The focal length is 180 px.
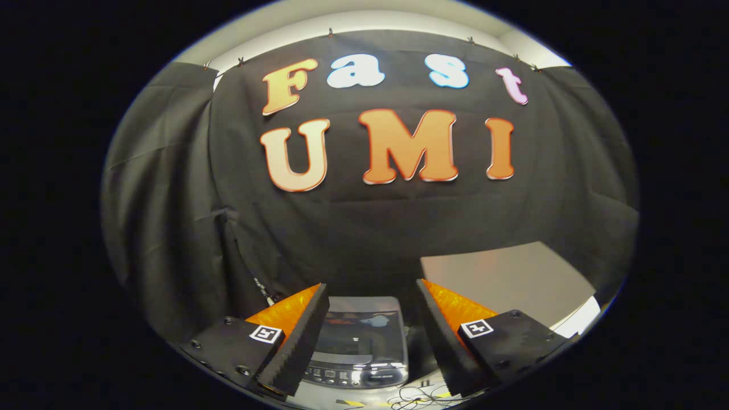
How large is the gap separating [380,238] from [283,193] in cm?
43.7

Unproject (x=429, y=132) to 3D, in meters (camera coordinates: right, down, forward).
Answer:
(0.208, -0.301, 0.563)

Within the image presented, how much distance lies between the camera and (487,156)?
57.1cm

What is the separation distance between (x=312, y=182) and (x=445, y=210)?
0.511 metres

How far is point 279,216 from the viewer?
2.336ft

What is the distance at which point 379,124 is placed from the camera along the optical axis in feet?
1.870

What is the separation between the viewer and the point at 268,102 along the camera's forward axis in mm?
562

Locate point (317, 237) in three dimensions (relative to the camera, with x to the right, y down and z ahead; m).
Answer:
(-0.213, 0.137, 0.722)

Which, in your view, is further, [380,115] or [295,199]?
[295,199]

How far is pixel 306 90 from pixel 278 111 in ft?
0.490

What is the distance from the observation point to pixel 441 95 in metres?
0.515

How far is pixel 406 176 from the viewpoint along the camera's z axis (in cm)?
61.9

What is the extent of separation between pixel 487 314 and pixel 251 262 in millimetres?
936

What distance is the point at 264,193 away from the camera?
0.688 m

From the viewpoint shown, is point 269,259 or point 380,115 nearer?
point 380,115

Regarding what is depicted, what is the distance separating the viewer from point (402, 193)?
2.106 ft
